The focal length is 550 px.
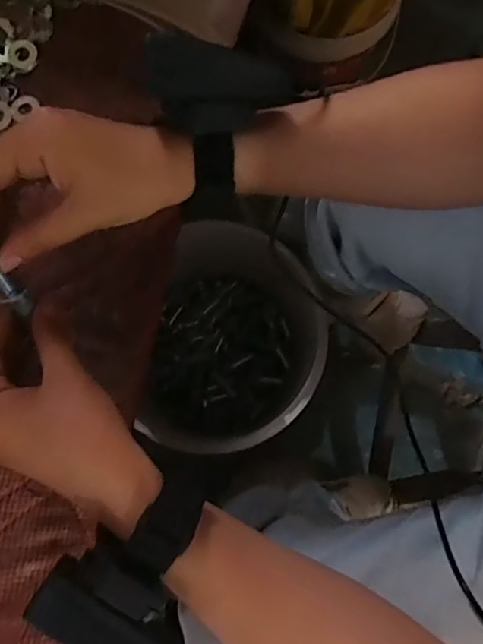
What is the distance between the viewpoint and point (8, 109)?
0.38m

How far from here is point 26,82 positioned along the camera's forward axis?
0.38 m

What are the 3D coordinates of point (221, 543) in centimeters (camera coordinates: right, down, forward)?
(-1.1, 11.0, 27.7)

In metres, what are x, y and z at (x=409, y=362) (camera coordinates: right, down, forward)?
(0.253, 0.060, 0.856)

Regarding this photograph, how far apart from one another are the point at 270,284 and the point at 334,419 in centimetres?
23.3

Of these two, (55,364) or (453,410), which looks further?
(453,410)

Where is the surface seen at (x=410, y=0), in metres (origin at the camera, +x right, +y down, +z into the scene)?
(0.277, -0.537, 0.912)

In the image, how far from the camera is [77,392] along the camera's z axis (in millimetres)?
273

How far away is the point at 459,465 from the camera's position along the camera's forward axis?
83.1 cm

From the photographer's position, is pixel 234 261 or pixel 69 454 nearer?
pixel 69 454

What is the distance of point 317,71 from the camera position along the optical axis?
80.7cm

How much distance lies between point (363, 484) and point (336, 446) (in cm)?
13.4

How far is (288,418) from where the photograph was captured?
610 mm

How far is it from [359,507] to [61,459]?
503mm

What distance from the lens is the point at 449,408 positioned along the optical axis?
85.0 centimetres

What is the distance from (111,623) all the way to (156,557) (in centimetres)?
47.7

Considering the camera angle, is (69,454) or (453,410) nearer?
(69,454)

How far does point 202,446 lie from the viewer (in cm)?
60.5

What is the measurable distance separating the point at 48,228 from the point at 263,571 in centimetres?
20.1

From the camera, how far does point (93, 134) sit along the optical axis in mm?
250
